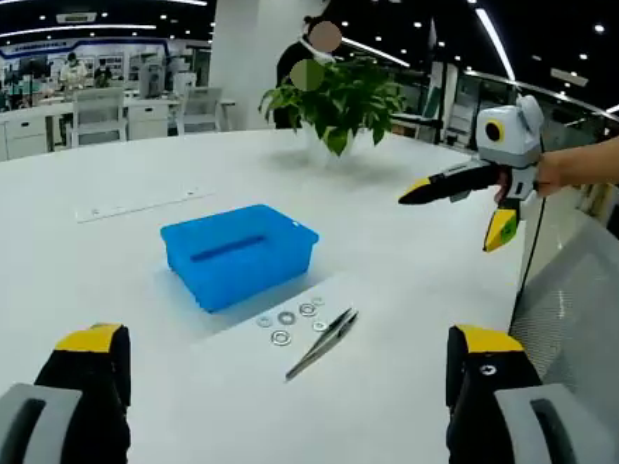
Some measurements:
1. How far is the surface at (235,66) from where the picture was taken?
~3016 mm
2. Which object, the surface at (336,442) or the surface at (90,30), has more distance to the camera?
the surface at (90,30)
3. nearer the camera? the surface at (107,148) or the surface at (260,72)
the surface at (107,148)
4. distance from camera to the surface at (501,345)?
~87 mm
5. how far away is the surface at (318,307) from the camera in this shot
~329 mm
